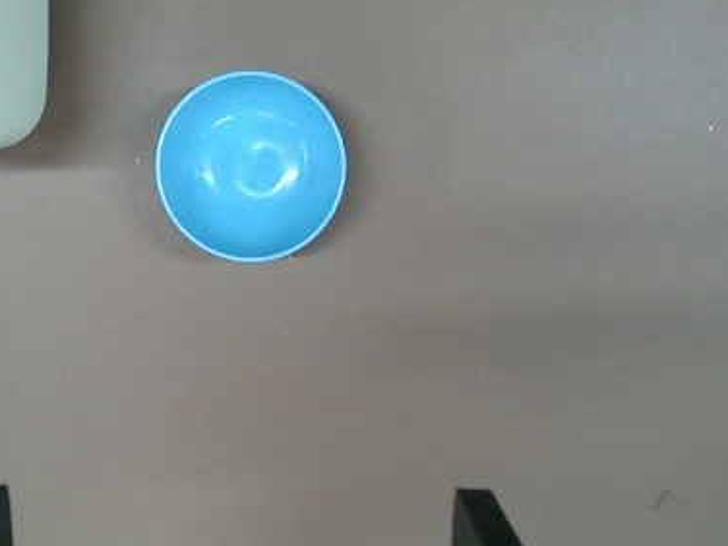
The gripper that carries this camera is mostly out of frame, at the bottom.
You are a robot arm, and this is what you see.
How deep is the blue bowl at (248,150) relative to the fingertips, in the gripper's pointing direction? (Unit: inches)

16.3 inches

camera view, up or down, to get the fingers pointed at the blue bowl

up

